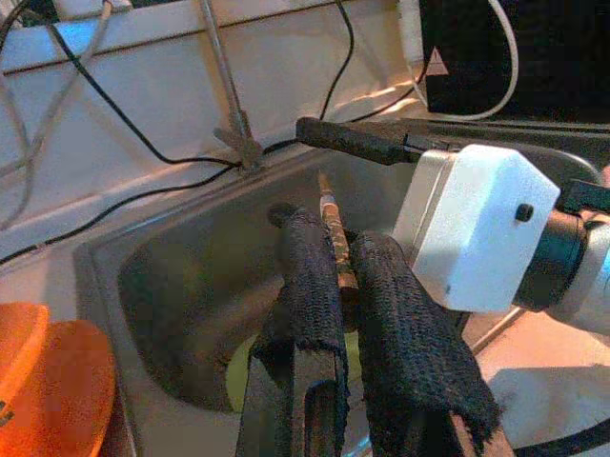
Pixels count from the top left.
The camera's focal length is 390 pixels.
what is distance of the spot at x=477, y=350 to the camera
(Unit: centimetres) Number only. 21.6
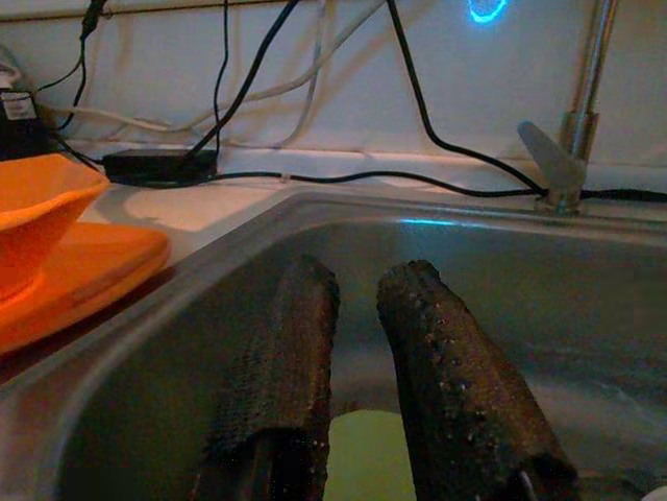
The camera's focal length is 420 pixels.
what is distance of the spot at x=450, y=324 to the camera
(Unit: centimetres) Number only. 7.0
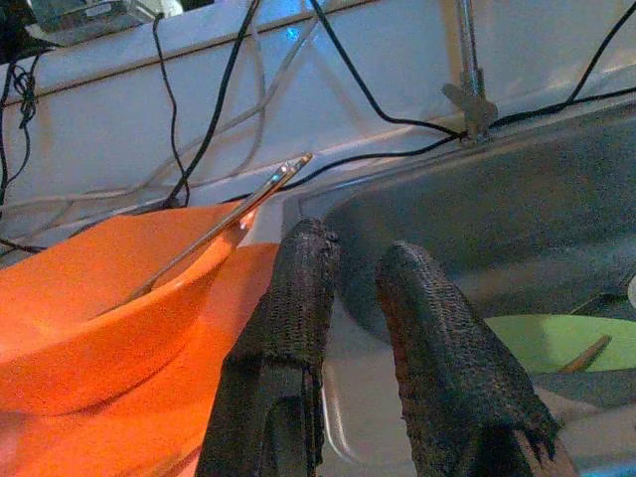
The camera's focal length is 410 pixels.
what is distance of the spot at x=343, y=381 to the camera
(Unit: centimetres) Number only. 17.4
